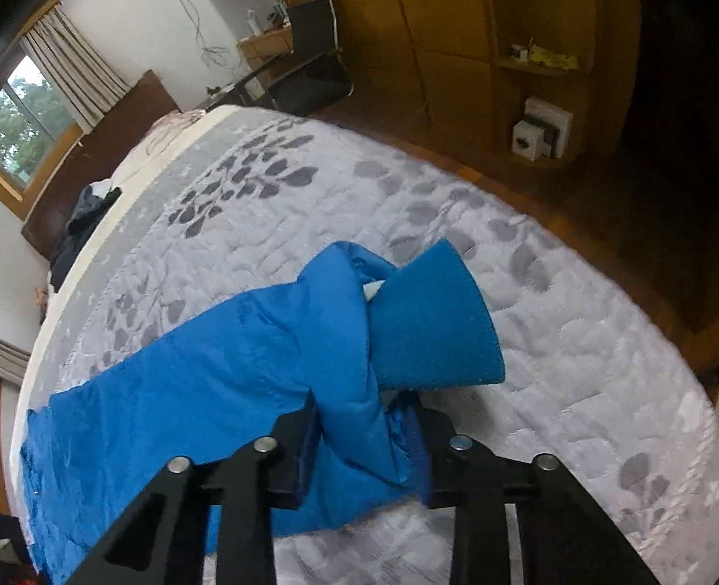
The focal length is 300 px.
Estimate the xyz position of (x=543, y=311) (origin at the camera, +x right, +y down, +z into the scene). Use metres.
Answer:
(0.089, 0.008, 0.123)

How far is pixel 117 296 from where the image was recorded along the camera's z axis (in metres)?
0.243

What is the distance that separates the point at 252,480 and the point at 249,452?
1.1 centimetres

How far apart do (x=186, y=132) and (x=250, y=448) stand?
0.589 metres

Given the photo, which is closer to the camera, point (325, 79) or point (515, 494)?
point (515, 494)

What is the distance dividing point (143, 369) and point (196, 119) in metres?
2.223

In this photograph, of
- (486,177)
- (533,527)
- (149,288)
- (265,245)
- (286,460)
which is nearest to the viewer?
(533,527)

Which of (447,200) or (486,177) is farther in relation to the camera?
(486,177)

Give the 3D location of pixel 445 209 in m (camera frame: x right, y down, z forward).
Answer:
(0.051, -0.049, 0.163)

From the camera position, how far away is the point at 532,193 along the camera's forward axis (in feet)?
3.187

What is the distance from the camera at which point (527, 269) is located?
135 mm

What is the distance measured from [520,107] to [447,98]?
1.016 feet

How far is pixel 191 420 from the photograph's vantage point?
0.137 m

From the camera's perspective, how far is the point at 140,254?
256mm

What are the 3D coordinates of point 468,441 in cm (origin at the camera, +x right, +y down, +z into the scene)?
(3.2, 4.3, 7.3)

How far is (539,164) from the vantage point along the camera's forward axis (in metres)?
1.012

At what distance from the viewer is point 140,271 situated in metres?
0.240

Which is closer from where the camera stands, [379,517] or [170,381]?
[379,517]

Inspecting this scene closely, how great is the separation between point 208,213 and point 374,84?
1431 millimetres

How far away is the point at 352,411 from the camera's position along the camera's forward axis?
9.4 cm

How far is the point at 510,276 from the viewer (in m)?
0.136

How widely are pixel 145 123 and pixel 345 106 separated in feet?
5.429

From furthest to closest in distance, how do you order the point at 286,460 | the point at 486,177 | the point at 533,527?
the point at 486,177, the point at 286,460, the point at 533,527
